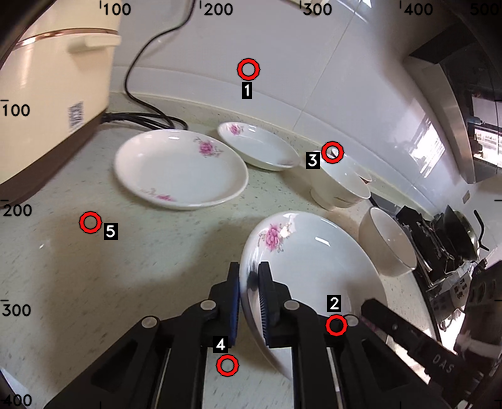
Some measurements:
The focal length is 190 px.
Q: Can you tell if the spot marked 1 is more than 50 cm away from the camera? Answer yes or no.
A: no
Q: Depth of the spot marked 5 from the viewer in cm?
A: about 11.9 cm
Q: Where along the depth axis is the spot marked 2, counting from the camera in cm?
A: about 6.5 cm
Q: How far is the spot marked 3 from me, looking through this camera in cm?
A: about 34.5 cm
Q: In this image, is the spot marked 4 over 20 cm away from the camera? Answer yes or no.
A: no
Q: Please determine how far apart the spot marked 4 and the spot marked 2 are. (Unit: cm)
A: about 7.6 cm
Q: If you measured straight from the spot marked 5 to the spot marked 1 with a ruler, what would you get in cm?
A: about 33.0 cm
